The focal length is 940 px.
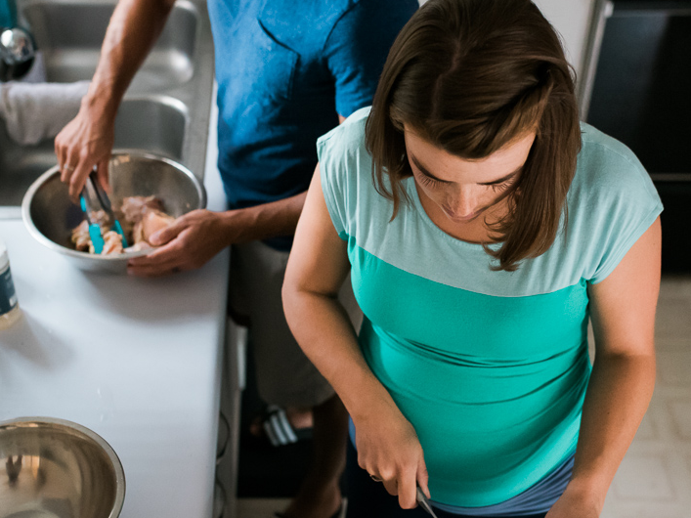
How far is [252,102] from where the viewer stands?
1.50 m

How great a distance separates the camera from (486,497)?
1.31 metres

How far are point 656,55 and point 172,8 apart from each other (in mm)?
1173

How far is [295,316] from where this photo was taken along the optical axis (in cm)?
124

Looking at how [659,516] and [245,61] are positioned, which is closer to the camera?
[245,61]

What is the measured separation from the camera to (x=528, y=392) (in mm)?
1200

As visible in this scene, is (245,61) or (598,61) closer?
(245,61)

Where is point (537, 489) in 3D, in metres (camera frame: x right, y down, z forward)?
(0.27, 0.32, 1.30)

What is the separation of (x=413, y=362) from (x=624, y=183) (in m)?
0.37

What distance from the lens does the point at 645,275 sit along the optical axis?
105 cm

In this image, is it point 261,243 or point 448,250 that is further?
point 261,243

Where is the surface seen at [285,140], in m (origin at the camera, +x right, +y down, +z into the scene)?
(-0.10, -0.19, 1.52)

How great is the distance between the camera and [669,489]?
2185 mm

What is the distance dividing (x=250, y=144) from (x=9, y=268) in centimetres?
42

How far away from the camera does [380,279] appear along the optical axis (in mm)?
1141

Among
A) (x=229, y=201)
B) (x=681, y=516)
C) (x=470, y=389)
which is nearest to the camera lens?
(x=470, y=389)

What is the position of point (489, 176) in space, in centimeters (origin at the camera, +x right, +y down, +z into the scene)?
(14, -8, 91)

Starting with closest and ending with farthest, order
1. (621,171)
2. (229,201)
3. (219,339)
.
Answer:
(621,171)
(219,339)
(229,201)

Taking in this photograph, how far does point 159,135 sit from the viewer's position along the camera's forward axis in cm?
200

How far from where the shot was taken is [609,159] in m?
1.01

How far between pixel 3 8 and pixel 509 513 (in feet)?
4.57

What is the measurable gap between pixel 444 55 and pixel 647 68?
162cm

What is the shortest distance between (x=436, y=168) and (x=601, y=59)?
154 cm
